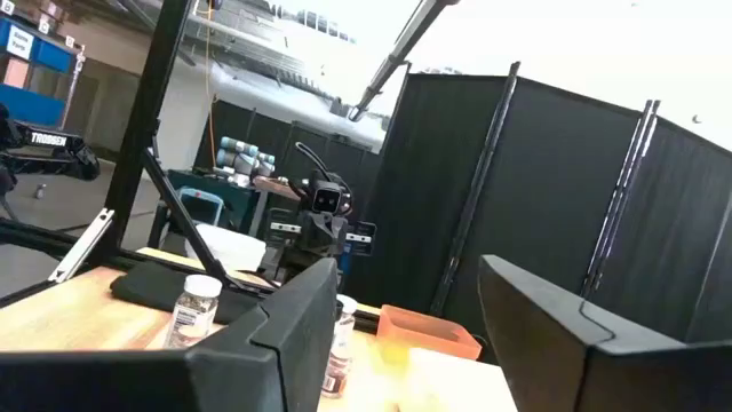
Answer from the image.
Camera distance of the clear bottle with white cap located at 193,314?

45.7 cm.

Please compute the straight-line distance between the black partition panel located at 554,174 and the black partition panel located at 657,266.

59.1 cm.

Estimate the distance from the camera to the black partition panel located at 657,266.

150.1 cm.

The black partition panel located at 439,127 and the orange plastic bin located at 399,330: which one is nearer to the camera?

The orange plastic bin.

